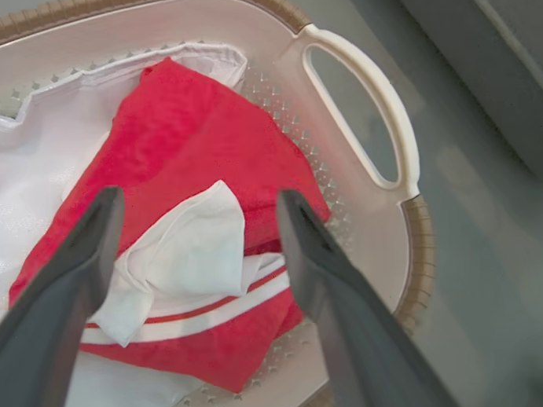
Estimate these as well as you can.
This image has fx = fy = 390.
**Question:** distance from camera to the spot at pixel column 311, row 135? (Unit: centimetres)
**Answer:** 26.9

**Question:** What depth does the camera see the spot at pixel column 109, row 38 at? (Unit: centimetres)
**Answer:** 21.0

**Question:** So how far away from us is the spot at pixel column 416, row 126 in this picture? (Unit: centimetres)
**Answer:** 45.2

